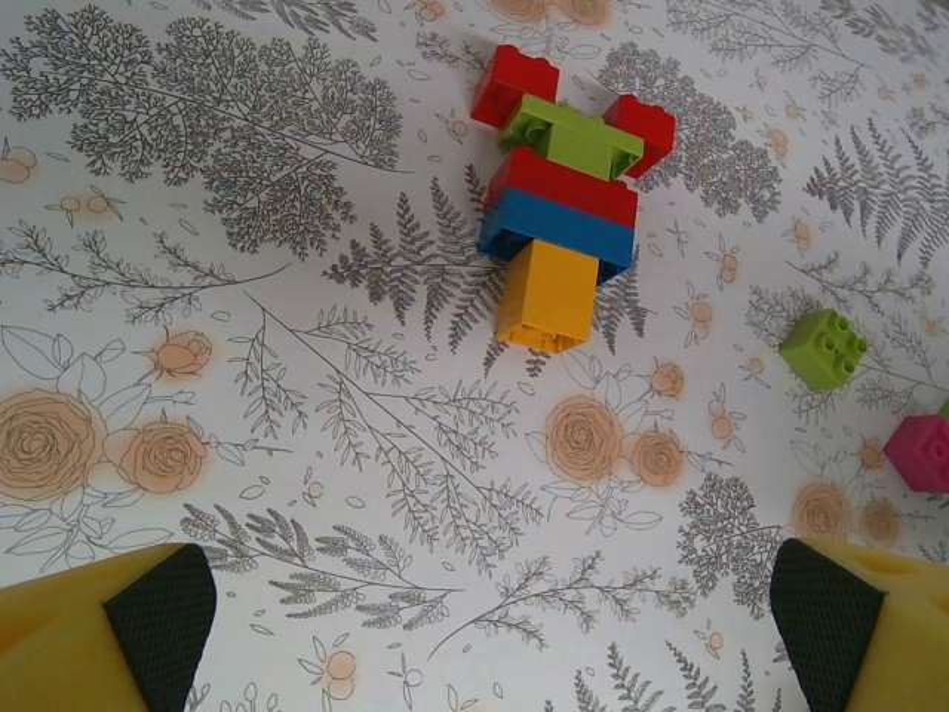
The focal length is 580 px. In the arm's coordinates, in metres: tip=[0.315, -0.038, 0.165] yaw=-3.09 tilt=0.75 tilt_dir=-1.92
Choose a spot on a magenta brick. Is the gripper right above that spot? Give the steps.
Magenta brick: pixel (923, 453)
Where the gripper would land: (363, 523)
Error right in the picture ≈ 0.298 m
Error up in the picture ≈ 0.027 m
Picture right, in the arm's axes = (cos(yaw), sin(yaw)) = (cos(-3.09), sin(-3.09)) = (-0.999, -0.052)
Picture up, in the arm's axes = (-sin(yaw), cos(yaw)) = (0.052, -0.999)
Move = error right × picture right + error up × picture up = 0.298 × (-0.999, -0.052) + 0.027 × (0.052, -0.999) = (-0.296, -0.042) m
Goal = tip + move = (0.315, -0.038) + (-0.296, -0.042) = (0.019, -0.080) m
Length of the move = √((-0.296)² + (-0.042)²) = 0.299 m
Lined up (within 0.02 m)? 0.299 ≥ 0.02, so no
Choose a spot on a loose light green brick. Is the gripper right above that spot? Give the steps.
Loose light green brick: pixel (825, 349)
Where the gripper would land: (363, 523)
Error right in the picture ≈ 0.231 m
Error up in the picture ≈ 0.080 m
Picture right, in the arm's axes = (cos(yaw), sin(yaw)) = (cos(-3.09), sin(-3.09)) = (-0.999, -0.052)
Picture up, in the arm's axes = (-sin(yaw), cos(yaw)) = (0.052, -0.999)
Move = error right × picture right + error up × picture up = 0.231 × (-0.999, -0.052) + 0.080 × (0.052, -0.999) = (-0.227, -0.092) m
Goal = tip + move = (0.315, -0.038) + (-0.227, -0.092) = (0.088, -0.130) m
Length of the move = √((-0.227)² + (-0.092)²) = 0.245 m
Lined up (within 0.02 m)? 0.245 ≥ 0.02, so no
